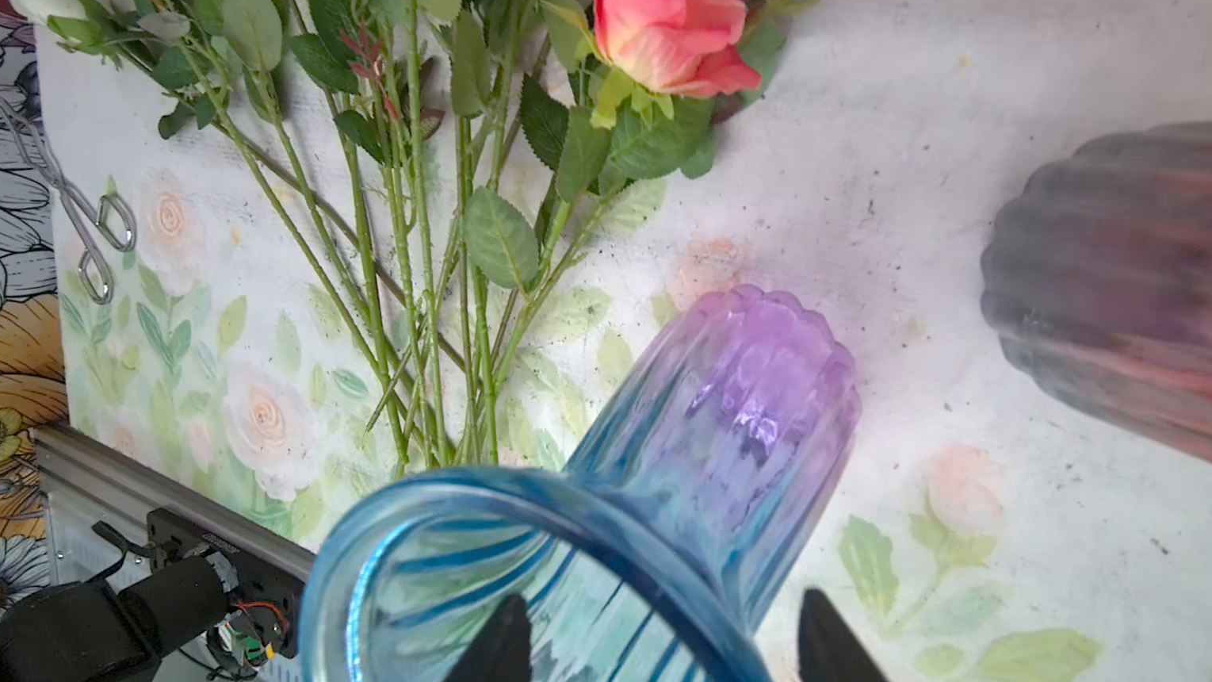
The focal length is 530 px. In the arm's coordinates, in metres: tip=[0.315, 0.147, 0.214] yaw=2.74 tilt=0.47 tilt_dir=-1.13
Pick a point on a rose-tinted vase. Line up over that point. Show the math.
Rose-tinted vase: at (1210, 263)
Going straight down, the gripper lands at: (801, 355)
Gap right in the image ≈ 0.107 m
Gap up in the image ≈ 0.057 m
Image right, in the arm's axes = (cos(yaw), sin(yaw)) = (cos(2.74), sin(2.74)) = (-0.920, 0.391)
Image up, in the arm's axes = (-sin(yaw), cos(yaw)) = (-0.391, -0.920)
Move = gap right * image right + gap up * image up = 0.107 * (-0.920, 0.391) + 0.057 * (-0.391, -0.920) = (-0.121, -0.011) m
Goal = tip + move = (0.315, 0.147) + (-0.121, -0.011) = (0.194, 0.136) m
Length of the move = sqrt((-0.121)^2 + (-0.011)^2) = 0.121 m
Lined up before moving (within 0.02 m)? 0.121 >= 0.02, so no
